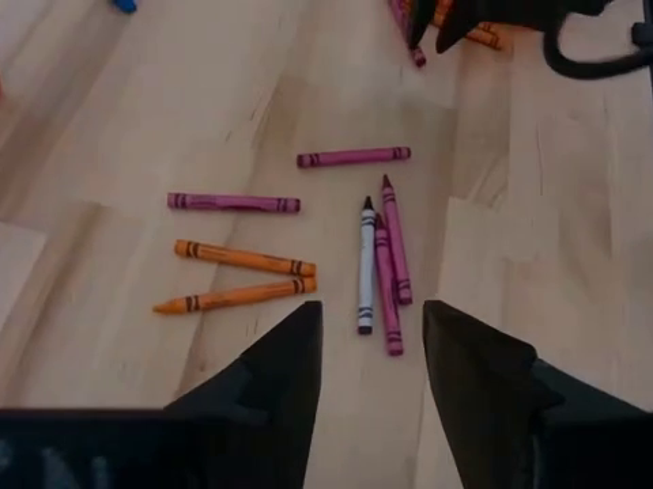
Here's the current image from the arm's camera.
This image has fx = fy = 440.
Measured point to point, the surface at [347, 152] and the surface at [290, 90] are 2.6 inches apart.
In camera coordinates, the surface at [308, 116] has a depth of 12.4 inches.
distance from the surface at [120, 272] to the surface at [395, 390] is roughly 6.7 inches
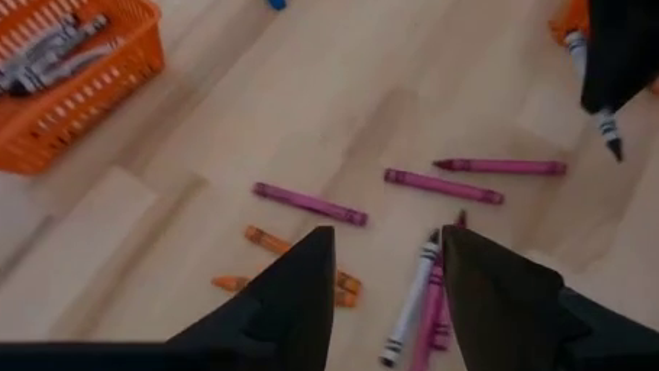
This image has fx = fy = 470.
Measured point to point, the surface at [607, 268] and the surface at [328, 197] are 7.5 inches apart.
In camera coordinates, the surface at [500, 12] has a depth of 14.5 inches.
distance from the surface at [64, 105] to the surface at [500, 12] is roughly 12.9 inches
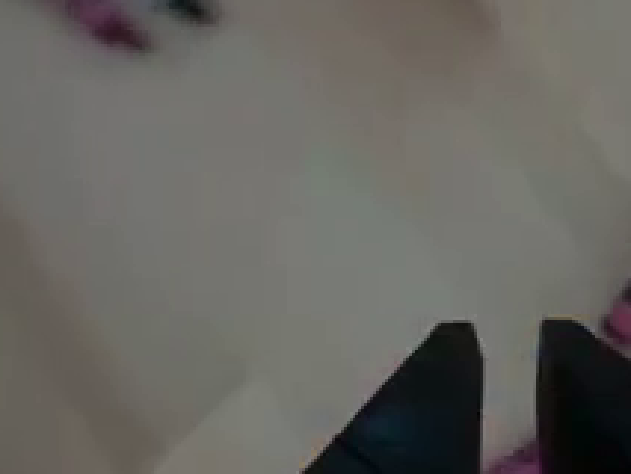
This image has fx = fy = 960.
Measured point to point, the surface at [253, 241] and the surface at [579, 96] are 3.2 inches apart.
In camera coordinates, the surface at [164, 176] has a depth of 9.3 inches.
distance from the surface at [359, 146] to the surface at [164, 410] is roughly 3.2 inches
